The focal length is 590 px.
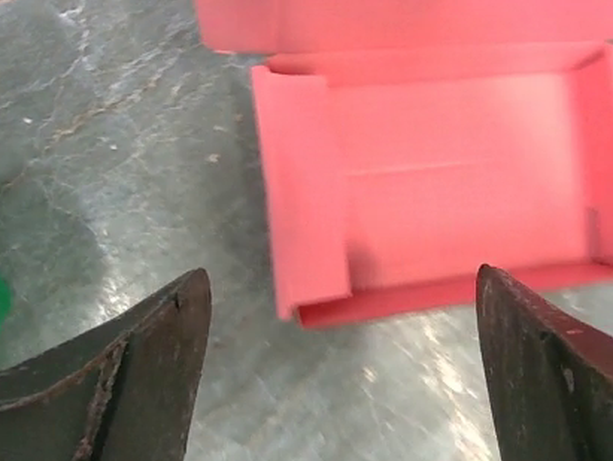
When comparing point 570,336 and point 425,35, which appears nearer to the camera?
point 570,336

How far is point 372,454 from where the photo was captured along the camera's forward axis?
21.5 cm

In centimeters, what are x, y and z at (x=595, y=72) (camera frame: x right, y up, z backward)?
(10.7, 5.8, -20.6)

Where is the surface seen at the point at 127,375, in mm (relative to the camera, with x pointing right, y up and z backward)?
(-28, -23, -95)

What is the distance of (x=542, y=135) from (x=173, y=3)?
0.145 m

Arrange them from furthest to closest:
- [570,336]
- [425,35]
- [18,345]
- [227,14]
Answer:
[18,345] → [425,35] → [227,14] → [570,336]

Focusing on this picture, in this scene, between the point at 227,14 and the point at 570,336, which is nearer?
the point at 570,336

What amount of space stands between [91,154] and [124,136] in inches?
0.49

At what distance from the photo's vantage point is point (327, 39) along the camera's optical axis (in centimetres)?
16.6

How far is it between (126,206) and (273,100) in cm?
6.6

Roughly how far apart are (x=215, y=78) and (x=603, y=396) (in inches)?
6.77

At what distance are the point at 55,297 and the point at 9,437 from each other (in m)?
0.149

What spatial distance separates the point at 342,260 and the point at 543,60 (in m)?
0.104

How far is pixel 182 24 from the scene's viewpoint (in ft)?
0.684

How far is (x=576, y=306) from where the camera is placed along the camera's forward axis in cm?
22.2

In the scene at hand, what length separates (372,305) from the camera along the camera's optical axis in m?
0.200

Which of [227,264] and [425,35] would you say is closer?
[425,35]

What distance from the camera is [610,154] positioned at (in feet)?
0.671

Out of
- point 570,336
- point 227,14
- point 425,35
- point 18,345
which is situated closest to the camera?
point 570,336

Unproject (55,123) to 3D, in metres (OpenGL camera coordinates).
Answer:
(-0.085, 0.037, -0.204)

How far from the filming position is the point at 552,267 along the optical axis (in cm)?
21.7

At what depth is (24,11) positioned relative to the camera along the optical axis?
203 mm

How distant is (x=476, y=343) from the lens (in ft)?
0.716
